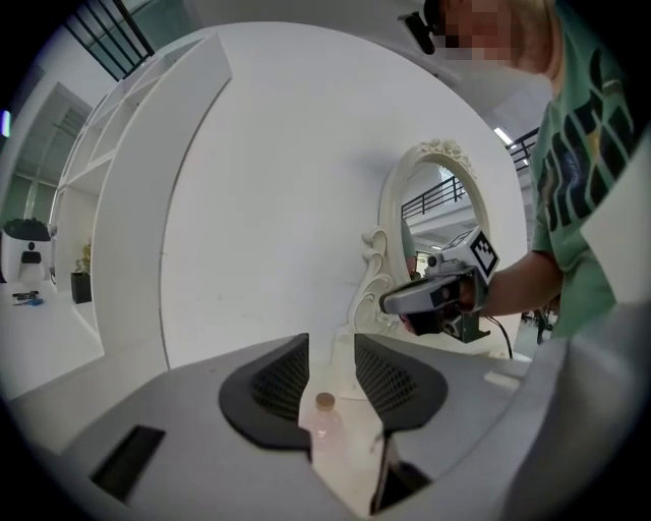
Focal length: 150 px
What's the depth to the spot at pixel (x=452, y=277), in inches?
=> 6.8 in
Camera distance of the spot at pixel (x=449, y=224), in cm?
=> 316.6 cm
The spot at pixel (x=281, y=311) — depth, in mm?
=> 425 mm
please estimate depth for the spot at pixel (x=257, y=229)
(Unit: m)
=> 0.419 m
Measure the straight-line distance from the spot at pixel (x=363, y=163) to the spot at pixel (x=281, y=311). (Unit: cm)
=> 53.1 cm
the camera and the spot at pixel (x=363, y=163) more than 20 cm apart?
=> yes
